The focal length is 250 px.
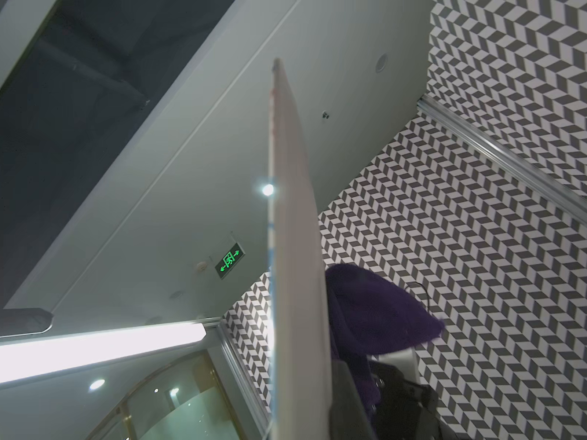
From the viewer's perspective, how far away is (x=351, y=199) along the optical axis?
2.592 feet

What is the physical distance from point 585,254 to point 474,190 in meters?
0.253

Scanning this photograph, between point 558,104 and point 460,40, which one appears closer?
point 558,104

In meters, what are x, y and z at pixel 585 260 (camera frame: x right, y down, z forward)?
(0.654, 0.083, 0.538)

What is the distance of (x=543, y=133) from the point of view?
510 mm

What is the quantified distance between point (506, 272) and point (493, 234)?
0.090 metres

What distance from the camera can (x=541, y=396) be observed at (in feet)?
1.693

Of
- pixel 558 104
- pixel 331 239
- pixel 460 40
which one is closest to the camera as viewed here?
pixel 558 104

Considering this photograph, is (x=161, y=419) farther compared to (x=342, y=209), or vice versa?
(x=342, y=209)

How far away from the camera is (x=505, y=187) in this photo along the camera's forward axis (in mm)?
629

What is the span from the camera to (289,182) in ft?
0.233

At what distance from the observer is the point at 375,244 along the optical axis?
72.9 cm

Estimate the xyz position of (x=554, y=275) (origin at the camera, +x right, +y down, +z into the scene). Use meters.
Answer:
(0.602, 0.118, 0.554)

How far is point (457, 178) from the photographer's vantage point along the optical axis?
2.226 feet

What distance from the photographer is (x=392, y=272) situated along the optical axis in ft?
2.280

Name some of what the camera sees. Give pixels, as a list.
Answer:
- plate (291,228)
- cloth (372,304)

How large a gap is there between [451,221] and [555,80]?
0.332 m

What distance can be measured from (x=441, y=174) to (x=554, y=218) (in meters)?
0.261
